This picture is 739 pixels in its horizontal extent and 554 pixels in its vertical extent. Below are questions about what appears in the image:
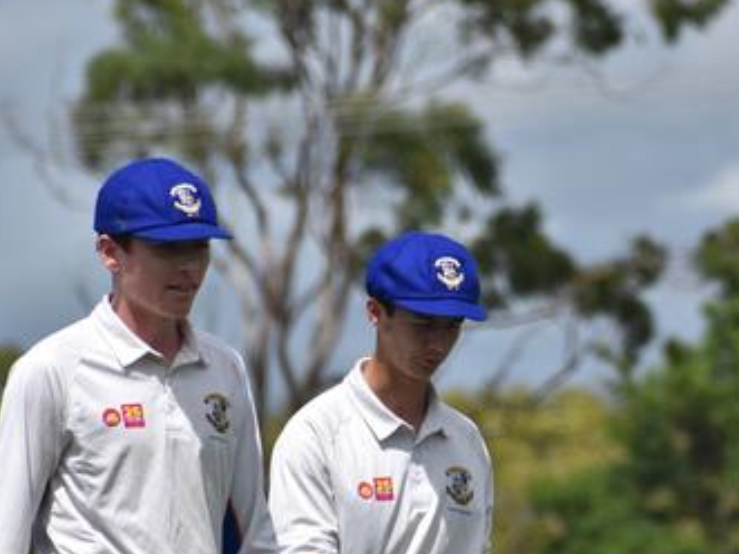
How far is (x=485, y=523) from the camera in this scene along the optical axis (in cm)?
1814

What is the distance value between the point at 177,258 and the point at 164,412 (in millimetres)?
445

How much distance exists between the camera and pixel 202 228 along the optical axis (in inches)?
591

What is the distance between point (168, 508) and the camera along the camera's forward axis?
14764mm

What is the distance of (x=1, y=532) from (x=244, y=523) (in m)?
1.01

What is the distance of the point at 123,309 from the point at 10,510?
83 centimetres

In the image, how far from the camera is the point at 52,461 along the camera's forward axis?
14.8 metres

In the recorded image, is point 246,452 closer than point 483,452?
Yes

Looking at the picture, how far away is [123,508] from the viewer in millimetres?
14671

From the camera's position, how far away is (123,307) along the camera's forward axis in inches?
598

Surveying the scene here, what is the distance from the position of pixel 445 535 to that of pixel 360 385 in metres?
0.64

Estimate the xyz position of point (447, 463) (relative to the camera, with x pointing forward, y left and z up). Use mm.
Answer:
(17980, -248, -591)

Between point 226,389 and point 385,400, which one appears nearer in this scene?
point 226,389

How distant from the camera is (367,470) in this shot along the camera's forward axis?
58.0 feet

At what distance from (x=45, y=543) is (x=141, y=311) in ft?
2.27

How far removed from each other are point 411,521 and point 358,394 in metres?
0.58

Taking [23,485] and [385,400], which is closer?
[23,485]

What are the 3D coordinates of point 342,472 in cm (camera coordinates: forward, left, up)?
(1767, 8, -61)

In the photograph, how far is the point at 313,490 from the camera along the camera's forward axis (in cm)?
1756

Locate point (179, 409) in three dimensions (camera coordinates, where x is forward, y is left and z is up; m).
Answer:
(14.97, 0.50, -0.35)

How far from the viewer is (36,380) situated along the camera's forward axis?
48.4ft
